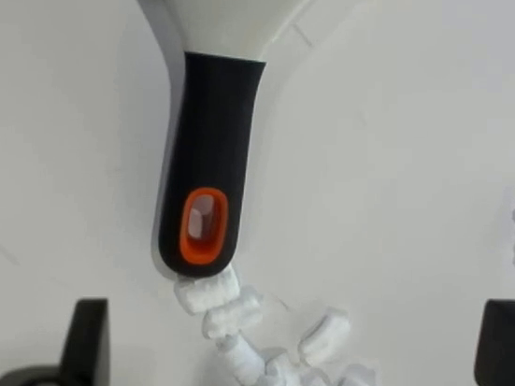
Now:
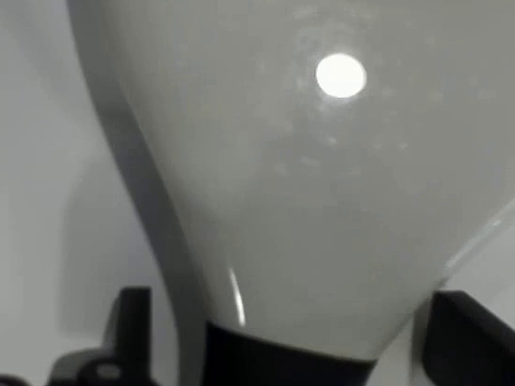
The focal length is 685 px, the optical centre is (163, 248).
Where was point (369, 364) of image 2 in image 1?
[259, 67]
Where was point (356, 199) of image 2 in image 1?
out of view
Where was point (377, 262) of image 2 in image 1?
[258, 14]
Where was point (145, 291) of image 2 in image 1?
on the gripper
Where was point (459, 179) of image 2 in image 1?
out of view
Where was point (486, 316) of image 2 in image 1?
on the gripper
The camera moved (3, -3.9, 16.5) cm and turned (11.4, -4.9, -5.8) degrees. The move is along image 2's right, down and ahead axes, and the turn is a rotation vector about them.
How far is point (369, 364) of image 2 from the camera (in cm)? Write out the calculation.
Same point in image 1: (259, 67)
Lens distortion: small
With the camera's turn undone = (259, 67) rotated by (-11.4, 4.9, 5.8) degrees = (327, 219)
Shift in y = 219 - 364 = -145 px
Pixels from centre = 219 - 248 = -29 px
Depth = (focal length * move down - pixels from centre * move ahead) / shift = (685 * (-3.9) - (-29) * 16.5) / (-145) = (-2671.5 - (-478.5)) / (-145) = -2193 / (-145) = 15.1 cm
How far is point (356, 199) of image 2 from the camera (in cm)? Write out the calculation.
Same point in image 1: out of view, so can't triangulate
Estimated depth ~ 14.6 cm
